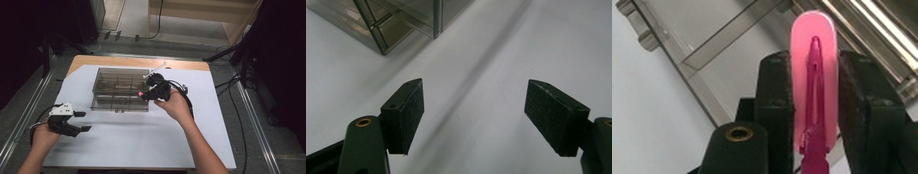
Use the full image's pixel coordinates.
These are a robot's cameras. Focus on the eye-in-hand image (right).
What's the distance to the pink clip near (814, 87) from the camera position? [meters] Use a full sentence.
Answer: The z-distance from the camera to the pink clip near (814, 87) is 0.095 meters.
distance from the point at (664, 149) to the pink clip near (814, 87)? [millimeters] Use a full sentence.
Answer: Between the point at (664, 149) and the pink clip near (814, 87), the distance is 180 millimeters.
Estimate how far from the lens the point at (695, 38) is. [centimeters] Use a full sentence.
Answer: The camera is separated from the point at (695, 38) by 26.2 centimeters.
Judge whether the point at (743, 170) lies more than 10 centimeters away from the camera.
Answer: No
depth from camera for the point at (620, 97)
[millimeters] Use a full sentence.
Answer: The range from the camera to the point at (620, 97) is 265 millimeters.
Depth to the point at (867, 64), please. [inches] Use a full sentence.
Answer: In camera coordinates, the point at (867, 64) has a depth of 3.6 inches.
